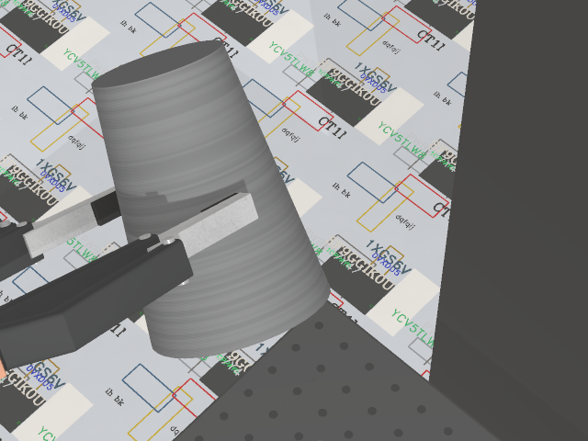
Query: How far off is the cup @ (189, 165) from whoever took this picture?
Result: Somewhere near 0.59 m.
Query: Tell me the distance from the camera to point (269, 249).
Result: Close to 0.60 m.
Query: Can you tell if point (136, 118) is closer to the camera than point (302, 208)?
Result: yep
Query: What's the depth of point (274, 152) in this frame?
Result: Maybe 2.06 m.
Query: Does point (366, 86) fall at a range of less than 3.6 m from the camera?
Result: yep
